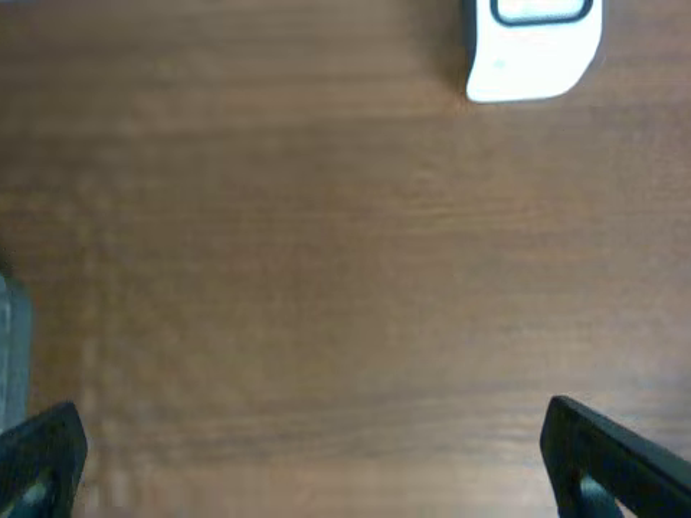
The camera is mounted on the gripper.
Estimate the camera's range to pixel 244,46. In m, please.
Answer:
0.418m
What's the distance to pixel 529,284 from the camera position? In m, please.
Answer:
0.377m
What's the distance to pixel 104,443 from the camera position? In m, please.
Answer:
0.352m
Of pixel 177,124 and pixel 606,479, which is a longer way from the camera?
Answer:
Pixel 177,124
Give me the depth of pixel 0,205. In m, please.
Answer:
0.388m
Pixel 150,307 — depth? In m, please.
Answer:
0.372m
